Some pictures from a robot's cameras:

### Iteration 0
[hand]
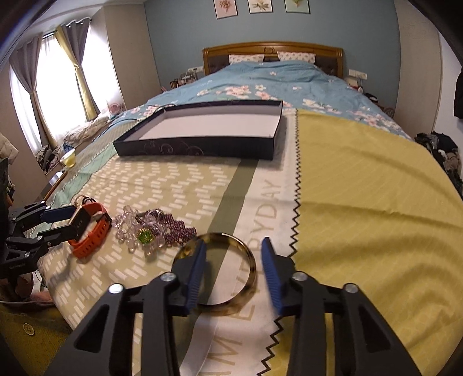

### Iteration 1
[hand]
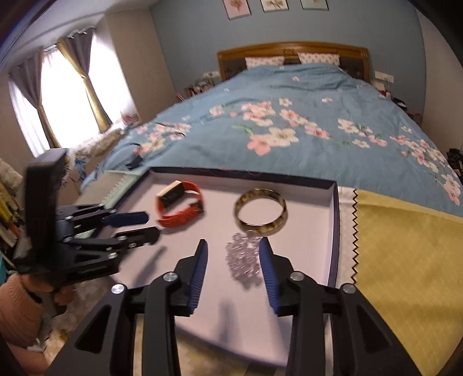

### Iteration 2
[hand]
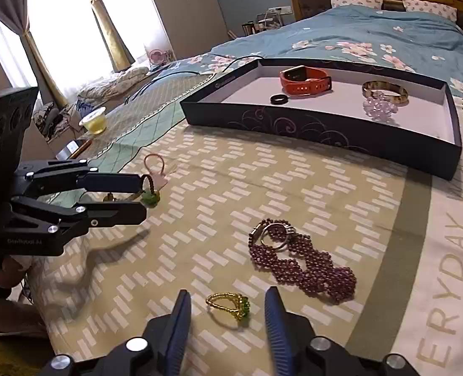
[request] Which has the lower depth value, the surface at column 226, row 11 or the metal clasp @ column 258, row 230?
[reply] metal clasp @ column 258, row 230
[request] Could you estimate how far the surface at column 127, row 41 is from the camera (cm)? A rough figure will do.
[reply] 223
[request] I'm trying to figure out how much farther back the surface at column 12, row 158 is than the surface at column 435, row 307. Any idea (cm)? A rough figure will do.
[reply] 6
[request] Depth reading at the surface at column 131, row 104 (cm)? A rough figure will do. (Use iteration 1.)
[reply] 190
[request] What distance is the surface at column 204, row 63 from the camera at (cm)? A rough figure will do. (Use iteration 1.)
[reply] 192
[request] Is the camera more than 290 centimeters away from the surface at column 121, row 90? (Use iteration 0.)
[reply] no
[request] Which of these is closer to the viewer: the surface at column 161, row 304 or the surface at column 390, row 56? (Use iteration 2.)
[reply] surface at column 161, row 304
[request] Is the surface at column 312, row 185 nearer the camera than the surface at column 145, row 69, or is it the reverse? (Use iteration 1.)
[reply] surface at column 312, row 185
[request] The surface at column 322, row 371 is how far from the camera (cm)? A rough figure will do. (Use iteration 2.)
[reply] 6
